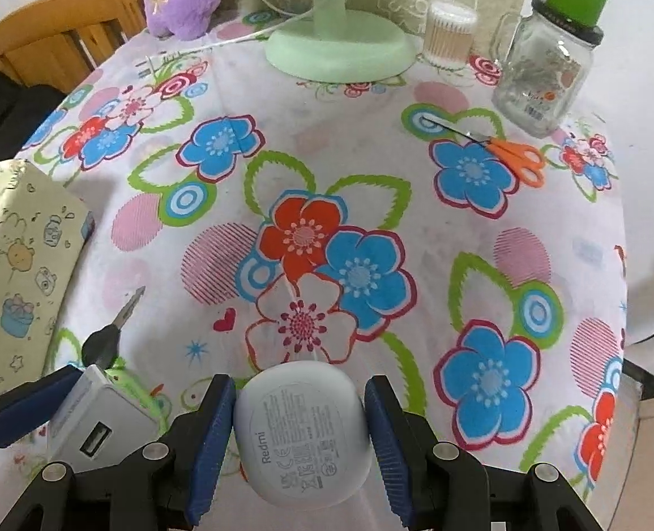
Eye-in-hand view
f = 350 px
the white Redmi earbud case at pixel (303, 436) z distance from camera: 9.8 centimetres
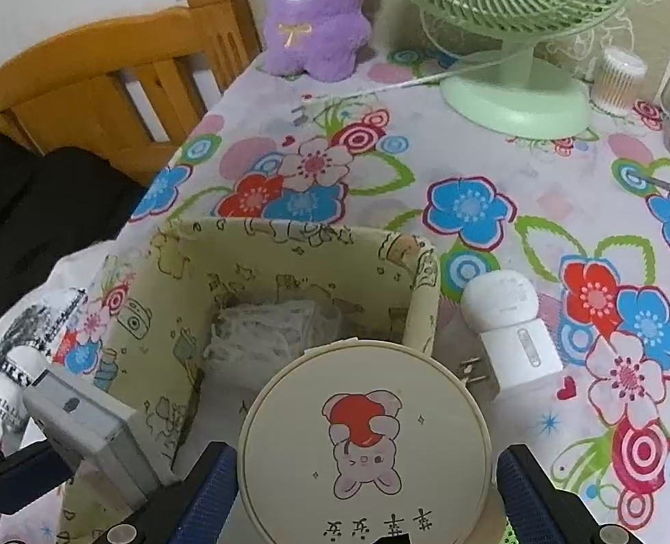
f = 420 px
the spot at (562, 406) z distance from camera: 23.3 centimetres
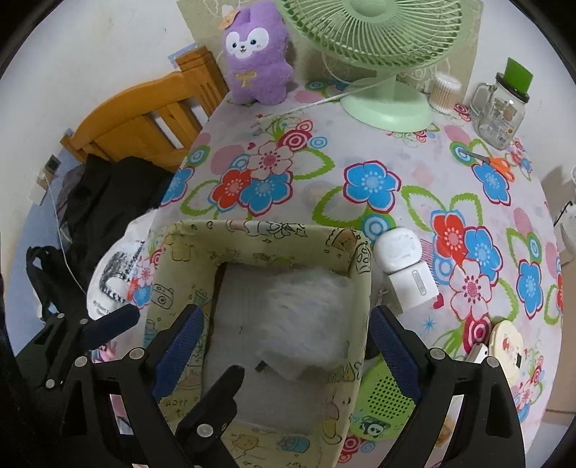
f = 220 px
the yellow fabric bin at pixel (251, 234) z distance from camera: 16.3 centimetres
